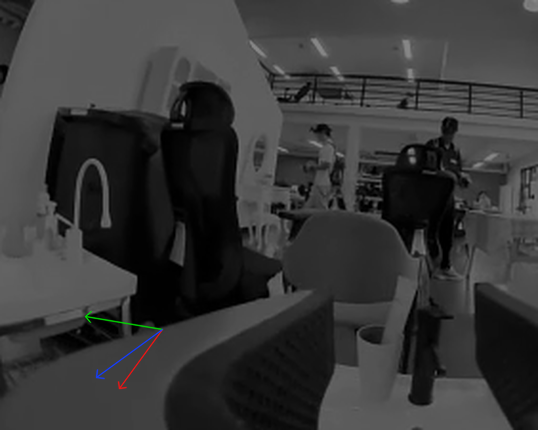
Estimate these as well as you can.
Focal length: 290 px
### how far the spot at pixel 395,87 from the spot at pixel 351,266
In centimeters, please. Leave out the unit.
575

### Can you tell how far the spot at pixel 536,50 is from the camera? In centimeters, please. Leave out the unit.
340

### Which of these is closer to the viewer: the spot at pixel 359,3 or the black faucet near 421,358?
black faucet near 421,358

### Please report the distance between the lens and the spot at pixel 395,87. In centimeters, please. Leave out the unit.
524

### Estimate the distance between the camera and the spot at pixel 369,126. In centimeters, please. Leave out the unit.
539

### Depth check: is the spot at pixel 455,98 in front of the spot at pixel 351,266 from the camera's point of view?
no

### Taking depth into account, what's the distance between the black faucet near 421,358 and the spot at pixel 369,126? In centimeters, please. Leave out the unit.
561

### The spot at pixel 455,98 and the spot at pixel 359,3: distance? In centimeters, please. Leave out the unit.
301

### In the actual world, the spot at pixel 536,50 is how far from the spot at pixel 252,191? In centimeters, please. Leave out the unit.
611

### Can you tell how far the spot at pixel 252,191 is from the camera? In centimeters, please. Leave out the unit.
394

